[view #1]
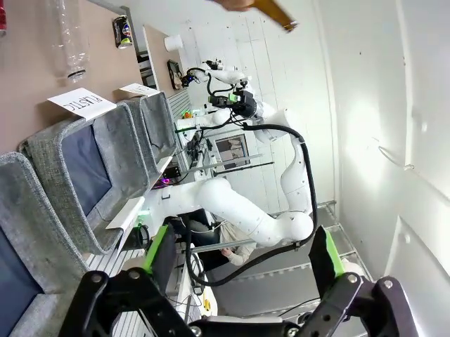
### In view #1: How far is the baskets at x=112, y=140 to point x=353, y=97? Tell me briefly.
Just about 2.90 m.

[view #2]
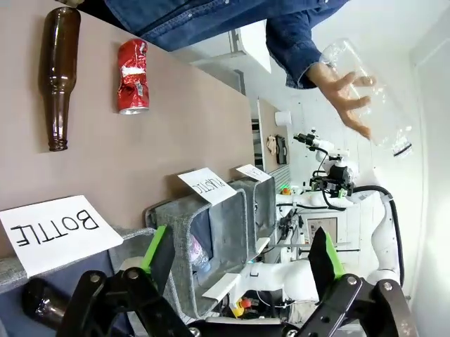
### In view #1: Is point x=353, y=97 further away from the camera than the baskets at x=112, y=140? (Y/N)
Y

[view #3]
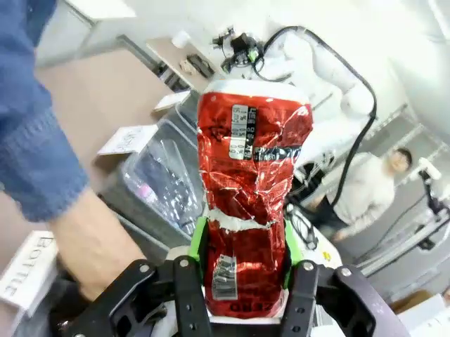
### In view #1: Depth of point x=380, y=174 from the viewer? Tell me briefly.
About 2.40 m from the camera.

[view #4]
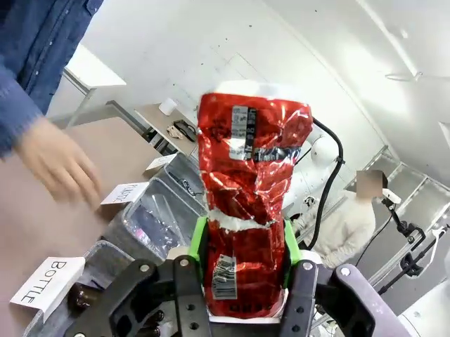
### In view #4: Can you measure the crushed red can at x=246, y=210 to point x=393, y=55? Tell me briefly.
Approximately 2.53 m.

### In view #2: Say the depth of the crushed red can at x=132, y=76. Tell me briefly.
Depth: 0.39 m.

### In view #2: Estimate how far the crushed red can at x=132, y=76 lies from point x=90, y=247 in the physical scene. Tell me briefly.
Somewhere around 0.28 m.

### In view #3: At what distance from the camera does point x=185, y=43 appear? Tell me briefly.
The depth is 2.13 m.

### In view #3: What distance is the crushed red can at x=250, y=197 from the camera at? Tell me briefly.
Approximately 0.11 m.

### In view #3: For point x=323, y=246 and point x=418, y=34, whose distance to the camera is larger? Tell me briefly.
Point x=418, y=34 is the more distant one.

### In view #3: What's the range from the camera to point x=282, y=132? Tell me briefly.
The camera is 0.11 m from point x=282, y=132.

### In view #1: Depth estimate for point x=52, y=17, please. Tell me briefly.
Approximately 0.39 m.

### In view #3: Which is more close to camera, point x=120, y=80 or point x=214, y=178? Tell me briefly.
Looks like point x=214, y=178.

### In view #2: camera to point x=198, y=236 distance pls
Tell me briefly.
Approximately 0.62 m.

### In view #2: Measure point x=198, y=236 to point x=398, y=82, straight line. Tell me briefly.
~3.59 m

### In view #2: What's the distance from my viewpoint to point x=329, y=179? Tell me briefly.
The depth is 0.85 m.

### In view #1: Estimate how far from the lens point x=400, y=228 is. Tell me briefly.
Its depth is about 2.11 m.

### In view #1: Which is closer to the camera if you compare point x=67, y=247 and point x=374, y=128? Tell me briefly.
Point x=67, y=247 is the nearer one.

